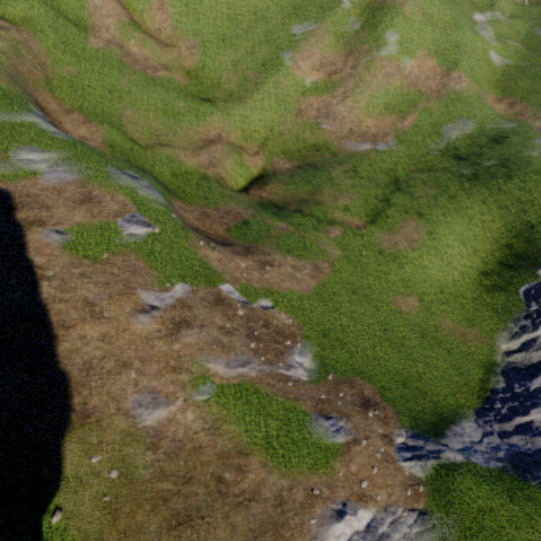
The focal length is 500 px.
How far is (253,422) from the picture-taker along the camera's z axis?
19972 mm

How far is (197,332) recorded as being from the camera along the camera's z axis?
22.3 m

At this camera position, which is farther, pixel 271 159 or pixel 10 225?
pixel 271 159

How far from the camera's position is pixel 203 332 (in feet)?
73.8

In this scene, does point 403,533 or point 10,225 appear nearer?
point 403,533

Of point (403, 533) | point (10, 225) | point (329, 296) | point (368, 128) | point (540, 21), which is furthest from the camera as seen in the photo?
point (540, 21)

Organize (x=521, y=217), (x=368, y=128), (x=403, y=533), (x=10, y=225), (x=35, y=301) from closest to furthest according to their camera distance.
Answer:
1. (x=403, y=533)
2. (x=35, y=301)
3. (x=10, y=225)
4. (x=521, y=217)
5. (x=368, y=128)

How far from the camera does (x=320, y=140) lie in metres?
43.8

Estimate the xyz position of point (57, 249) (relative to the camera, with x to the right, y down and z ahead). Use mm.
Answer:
(-9198, -1088, 23257)

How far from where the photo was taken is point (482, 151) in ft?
136

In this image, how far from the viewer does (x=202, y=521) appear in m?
17.0

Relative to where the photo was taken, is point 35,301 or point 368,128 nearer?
point 35,301

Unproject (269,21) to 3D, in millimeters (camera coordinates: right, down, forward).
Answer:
(-51, -25552, 49098)

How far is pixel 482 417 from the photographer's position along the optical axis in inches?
997

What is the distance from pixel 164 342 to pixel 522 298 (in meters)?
23.7

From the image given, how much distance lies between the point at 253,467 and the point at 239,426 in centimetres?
160

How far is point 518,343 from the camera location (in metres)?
30.3

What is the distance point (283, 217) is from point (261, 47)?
2207 centimetres

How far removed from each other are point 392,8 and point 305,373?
139ft

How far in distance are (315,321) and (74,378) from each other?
12473 mm

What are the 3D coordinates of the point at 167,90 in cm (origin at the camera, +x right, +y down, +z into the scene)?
(-853, -1526, 4195)

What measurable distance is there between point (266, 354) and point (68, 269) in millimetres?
9254

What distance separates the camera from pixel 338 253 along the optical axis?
32971 millimetres
